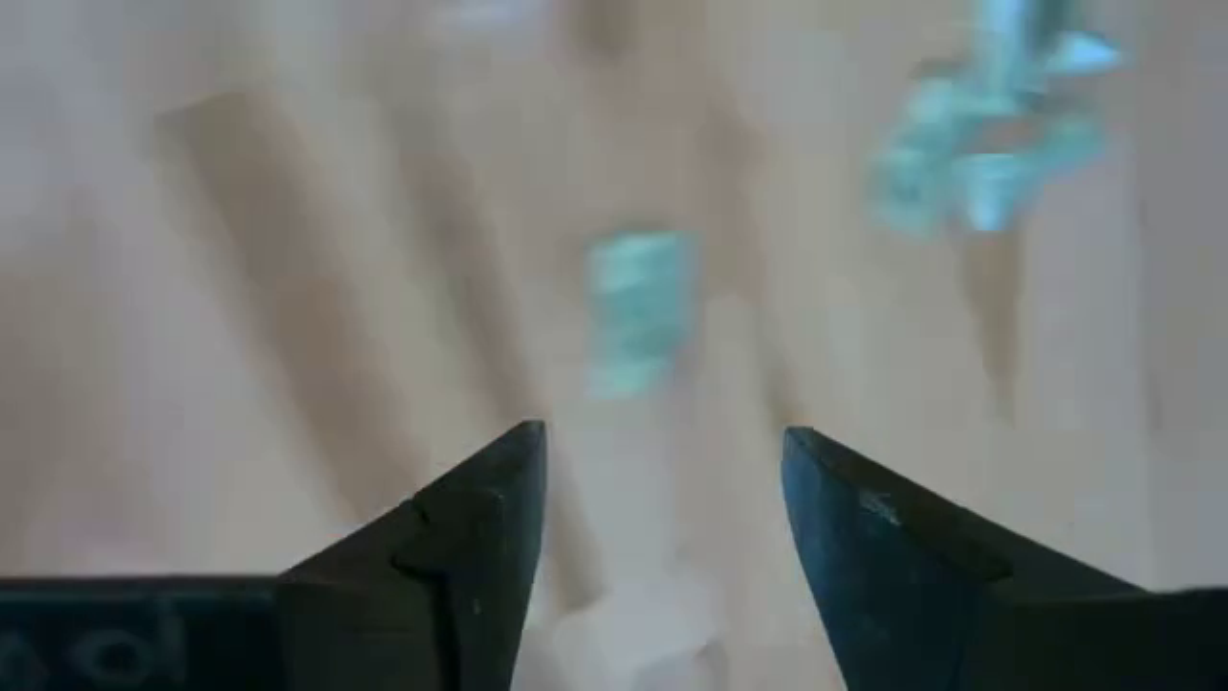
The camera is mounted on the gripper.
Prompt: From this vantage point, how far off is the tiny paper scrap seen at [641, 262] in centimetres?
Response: 23.7 centimeters.

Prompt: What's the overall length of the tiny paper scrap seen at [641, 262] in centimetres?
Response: 6.3 centimeters.

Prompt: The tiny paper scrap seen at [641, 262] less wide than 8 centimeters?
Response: Yep.

